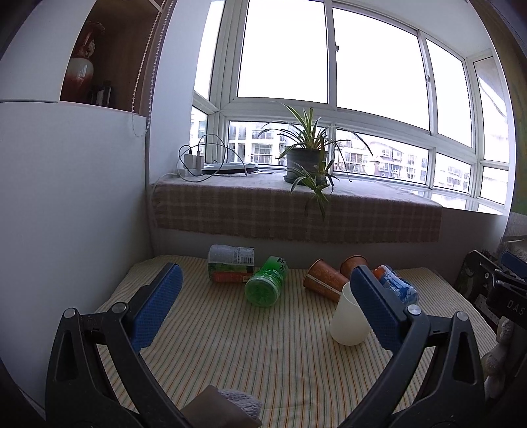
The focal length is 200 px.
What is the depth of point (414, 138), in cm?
118.4
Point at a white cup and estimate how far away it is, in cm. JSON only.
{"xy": [350, 329], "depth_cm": 25.6}
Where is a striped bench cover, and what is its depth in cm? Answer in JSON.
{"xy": [279, 354], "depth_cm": 25.7}
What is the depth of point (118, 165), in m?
0.387
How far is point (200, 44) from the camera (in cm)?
67.9
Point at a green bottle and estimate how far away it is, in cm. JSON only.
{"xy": [264, 285], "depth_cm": 35.0}
